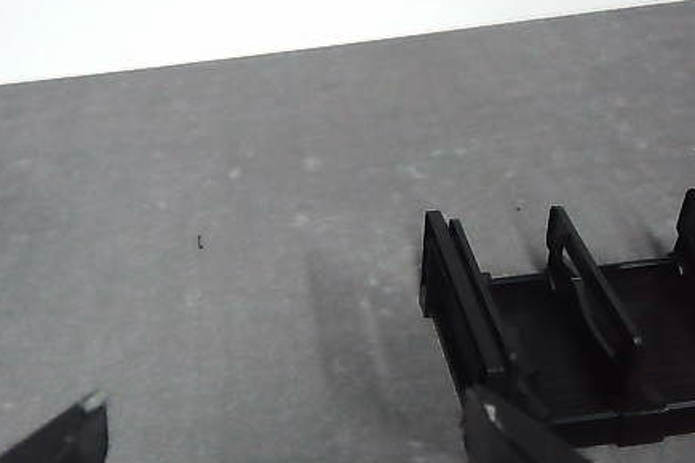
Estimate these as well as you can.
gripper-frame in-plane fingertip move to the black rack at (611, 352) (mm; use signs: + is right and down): 170, 120
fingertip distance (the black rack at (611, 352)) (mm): 314
